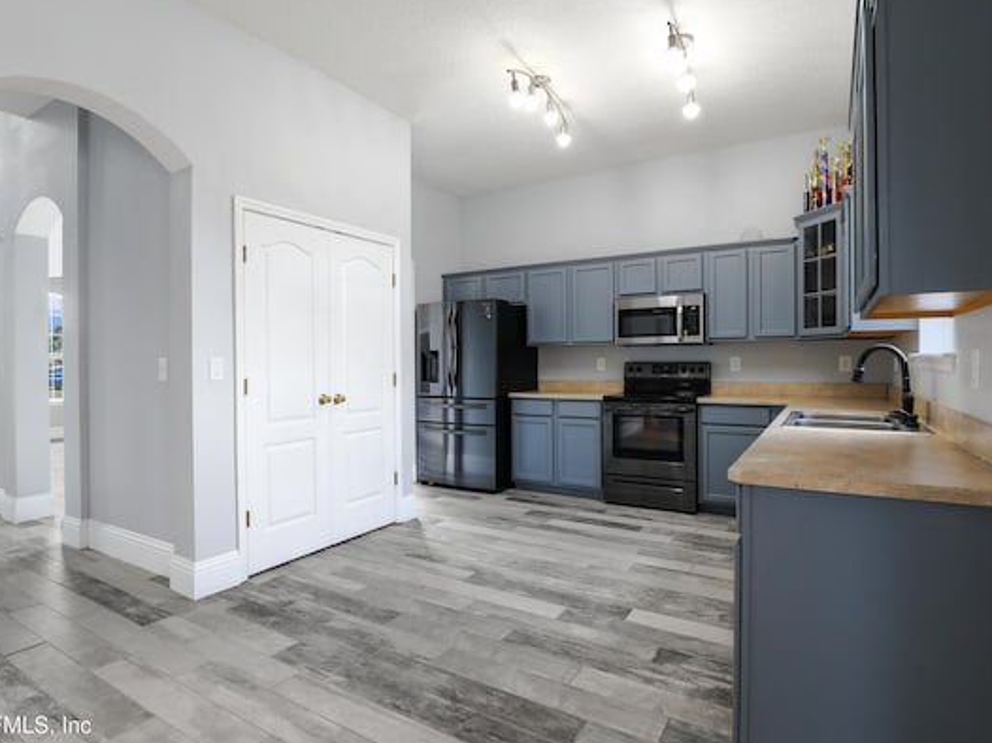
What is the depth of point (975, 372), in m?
1.94
